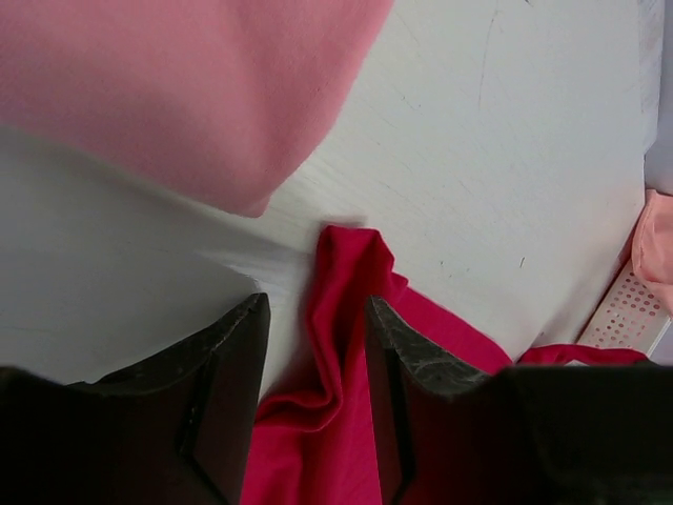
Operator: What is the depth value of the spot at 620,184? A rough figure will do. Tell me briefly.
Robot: The distance between the lens and the spot at 620,184 is 0.42m.
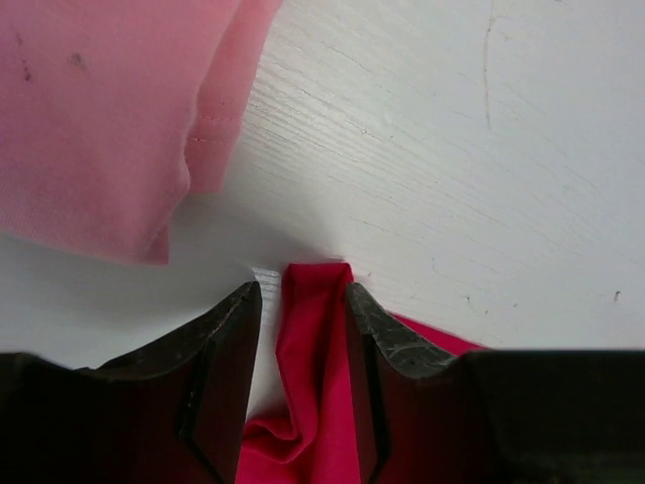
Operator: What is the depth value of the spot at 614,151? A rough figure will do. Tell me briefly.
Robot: The distance between the lens and the spot at 614,151 is 0.19m.
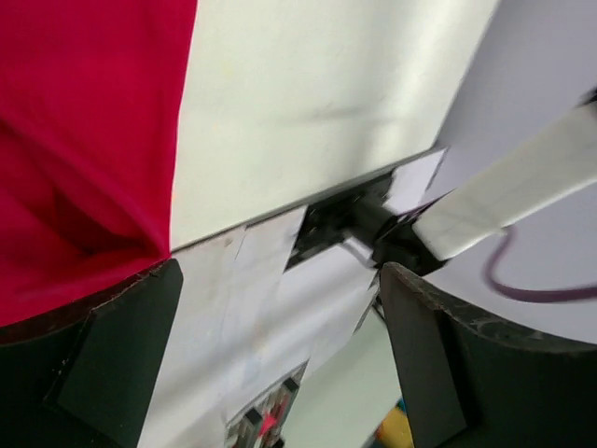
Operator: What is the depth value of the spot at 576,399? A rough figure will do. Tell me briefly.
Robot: The distance between the lens and the spot at 576,399 is 0.05m.
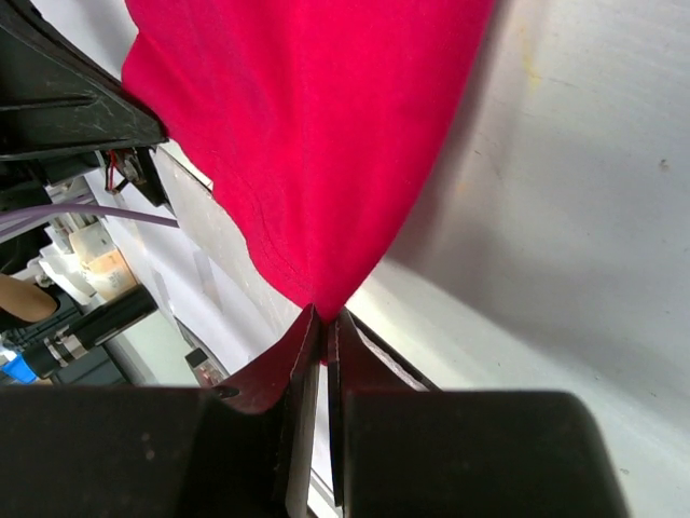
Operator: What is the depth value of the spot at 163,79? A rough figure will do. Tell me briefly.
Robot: The distance between the lens and the spot at 163,79 is 0.20m.
